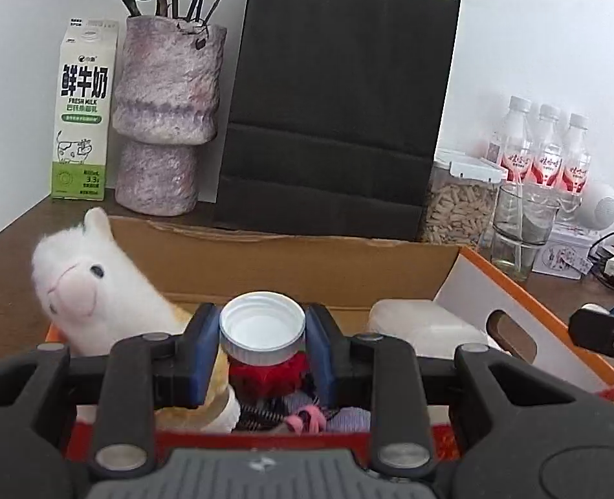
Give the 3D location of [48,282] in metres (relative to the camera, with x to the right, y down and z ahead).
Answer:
(-0.111, 0.017, 0.188)

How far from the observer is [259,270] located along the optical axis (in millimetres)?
407

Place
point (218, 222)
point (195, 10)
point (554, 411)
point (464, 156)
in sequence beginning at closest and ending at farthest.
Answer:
point (554, 411) < point (195, 10) < point (218, 222) < point (464, 156)

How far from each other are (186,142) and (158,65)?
0.10 m

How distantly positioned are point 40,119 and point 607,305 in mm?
846

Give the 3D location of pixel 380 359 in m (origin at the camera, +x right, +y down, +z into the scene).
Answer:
(0.016, 0.023, 0.100)

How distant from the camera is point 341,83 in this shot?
544 millimetres

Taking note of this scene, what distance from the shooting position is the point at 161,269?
0.39 m

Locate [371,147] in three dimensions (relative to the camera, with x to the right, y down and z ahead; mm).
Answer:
(79, -121, 570)

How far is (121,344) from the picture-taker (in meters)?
0.10

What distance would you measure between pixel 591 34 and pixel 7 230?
88.5 centimetres

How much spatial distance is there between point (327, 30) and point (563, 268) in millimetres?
461

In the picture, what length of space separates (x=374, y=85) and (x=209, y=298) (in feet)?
1.04

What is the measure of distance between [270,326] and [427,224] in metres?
0.51

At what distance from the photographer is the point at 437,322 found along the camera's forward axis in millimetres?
338

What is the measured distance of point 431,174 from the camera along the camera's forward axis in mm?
599

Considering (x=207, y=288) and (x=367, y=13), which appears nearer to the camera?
(x=207, y=288)

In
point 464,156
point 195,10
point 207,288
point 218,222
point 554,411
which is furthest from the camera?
point 464,156

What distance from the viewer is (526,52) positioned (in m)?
0.65

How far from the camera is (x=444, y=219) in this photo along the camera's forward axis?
61.9 centimetres

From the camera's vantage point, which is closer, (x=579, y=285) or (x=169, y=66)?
(x=169, y=66)

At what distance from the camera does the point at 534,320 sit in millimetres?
348

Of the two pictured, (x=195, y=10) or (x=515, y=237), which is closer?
(x=195, y=10)
